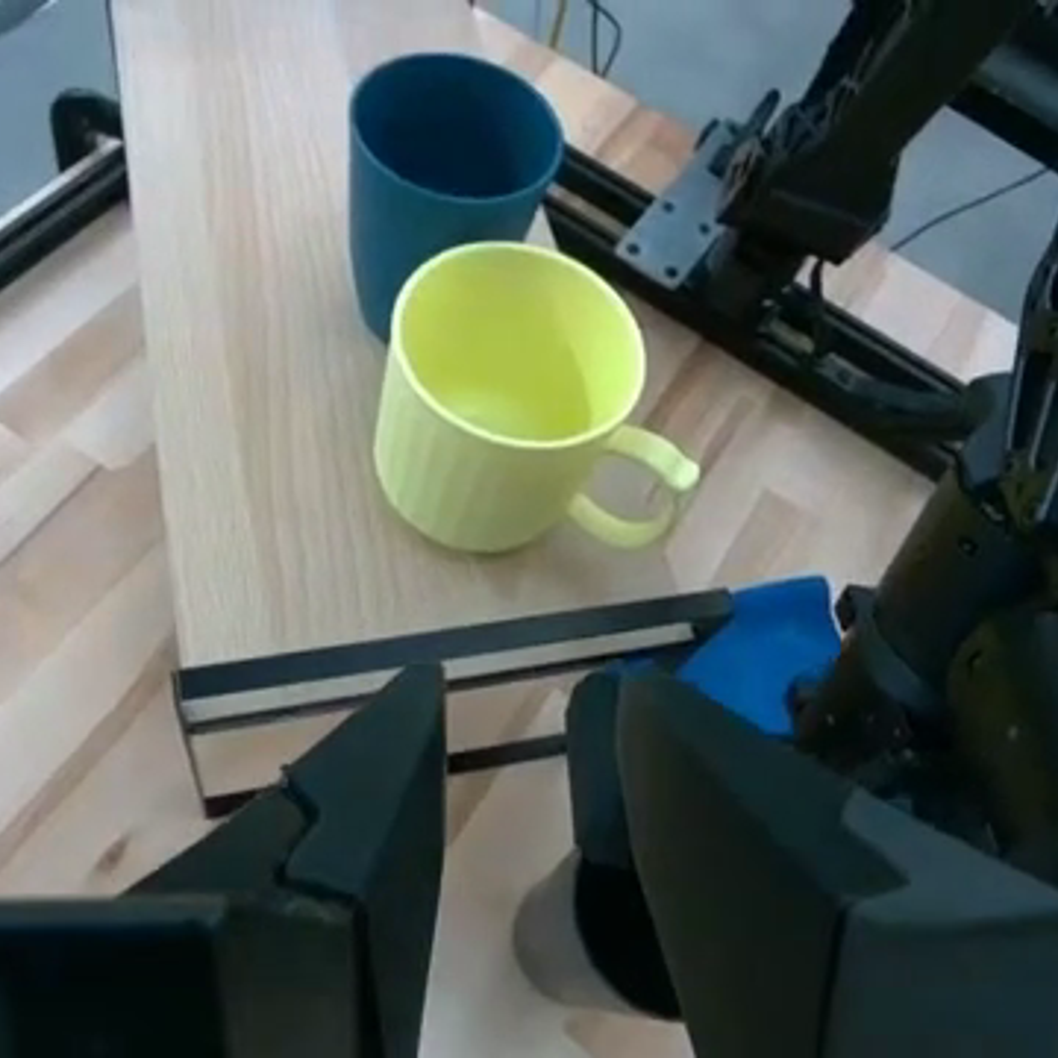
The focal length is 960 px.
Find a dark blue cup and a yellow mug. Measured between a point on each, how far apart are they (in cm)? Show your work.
Dark blue cup: pixel (456, 136), depth ~ 38.5 cm
Yellow mug: pixel (515, 339), depth ~ 36.2 cm
Gap across the image ~ 9.0 cm
Depth gap = 38.5 - 36.2 = 2.3 cm
Straight-line distance = sqrt(gap across the image**2 + depth gap**2) = sqrt(9.0**2 + 2.3**2) = 9.3 cm
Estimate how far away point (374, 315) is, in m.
0.41
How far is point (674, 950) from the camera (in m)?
0.09
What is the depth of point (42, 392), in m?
0.55
